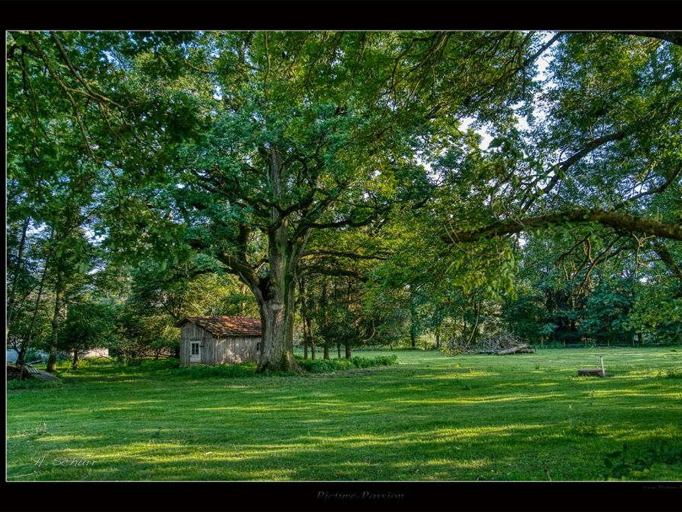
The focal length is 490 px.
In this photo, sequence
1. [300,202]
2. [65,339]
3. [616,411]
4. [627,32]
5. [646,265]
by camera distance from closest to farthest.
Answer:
[627,32]
[646,265]
[616,411]
[65,339]
[300,202]

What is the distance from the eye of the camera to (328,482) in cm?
324

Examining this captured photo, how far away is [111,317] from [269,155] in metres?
5.97

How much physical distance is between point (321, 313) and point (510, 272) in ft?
55.5

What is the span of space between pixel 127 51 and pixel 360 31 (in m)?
1.90

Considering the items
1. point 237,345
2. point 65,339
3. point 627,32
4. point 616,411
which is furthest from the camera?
point 237,345

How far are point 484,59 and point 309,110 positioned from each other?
2083 millimetres

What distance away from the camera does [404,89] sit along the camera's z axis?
4.76m

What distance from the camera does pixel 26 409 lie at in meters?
6.49

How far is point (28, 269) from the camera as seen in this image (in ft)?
20.2

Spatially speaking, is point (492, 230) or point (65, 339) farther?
point (65, 339)

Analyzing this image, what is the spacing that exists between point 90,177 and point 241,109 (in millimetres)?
6191

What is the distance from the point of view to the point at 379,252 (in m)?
13.7

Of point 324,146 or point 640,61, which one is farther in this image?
point 324,146

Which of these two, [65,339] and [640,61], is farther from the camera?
[65,339]

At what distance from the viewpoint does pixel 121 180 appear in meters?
4.32

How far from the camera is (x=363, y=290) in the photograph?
18.3 meters

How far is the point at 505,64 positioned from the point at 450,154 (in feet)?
5.21

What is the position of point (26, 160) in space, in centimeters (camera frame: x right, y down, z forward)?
(-272, -83, 431)

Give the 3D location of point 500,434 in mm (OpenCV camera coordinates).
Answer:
(1832, 2051, 5545)

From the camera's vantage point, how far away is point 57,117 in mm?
4675

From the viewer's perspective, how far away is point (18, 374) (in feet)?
21.3

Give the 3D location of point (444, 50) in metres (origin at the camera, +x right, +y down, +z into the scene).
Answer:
(0.92, -1.83, 4.32)
